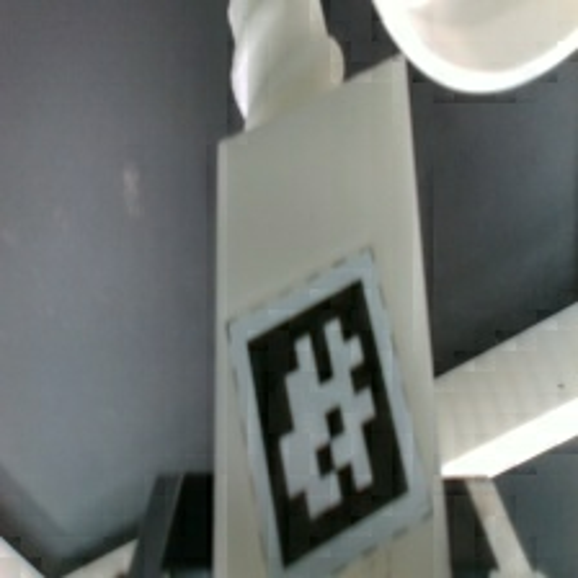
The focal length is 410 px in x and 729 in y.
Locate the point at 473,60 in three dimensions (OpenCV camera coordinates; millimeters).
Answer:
(56, -39, 126)

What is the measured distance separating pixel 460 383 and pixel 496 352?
0.022 m

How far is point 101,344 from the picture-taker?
7.64 inches

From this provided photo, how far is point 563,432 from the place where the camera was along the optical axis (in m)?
0.207

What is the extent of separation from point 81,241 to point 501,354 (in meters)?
0.209

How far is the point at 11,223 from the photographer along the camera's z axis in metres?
0.163

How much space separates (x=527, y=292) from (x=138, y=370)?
199 millimetres

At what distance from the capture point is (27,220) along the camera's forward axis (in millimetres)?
164

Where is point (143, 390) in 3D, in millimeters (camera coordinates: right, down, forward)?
(-77, 31, 210)

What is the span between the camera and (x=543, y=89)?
164 mm

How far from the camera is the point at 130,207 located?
0.544 feet

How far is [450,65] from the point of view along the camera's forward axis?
0.122m

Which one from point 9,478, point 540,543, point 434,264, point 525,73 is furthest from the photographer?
point 540,543

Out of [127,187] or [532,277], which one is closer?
[127,187]

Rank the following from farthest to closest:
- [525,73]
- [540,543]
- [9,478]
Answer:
[540,543], [9,478], [525,73]

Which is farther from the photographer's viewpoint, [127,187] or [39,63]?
[127,187]

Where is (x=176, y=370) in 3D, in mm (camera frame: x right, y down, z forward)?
(-59, 24, 206)

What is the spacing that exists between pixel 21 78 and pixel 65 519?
167 millimetres

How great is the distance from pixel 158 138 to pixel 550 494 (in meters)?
0.303

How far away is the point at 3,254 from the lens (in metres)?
0.169

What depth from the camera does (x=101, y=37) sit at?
0.454ft

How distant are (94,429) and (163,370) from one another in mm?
47

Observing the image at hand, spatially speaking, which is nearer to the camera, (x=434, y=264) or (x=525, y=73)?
(x=525, y=73)
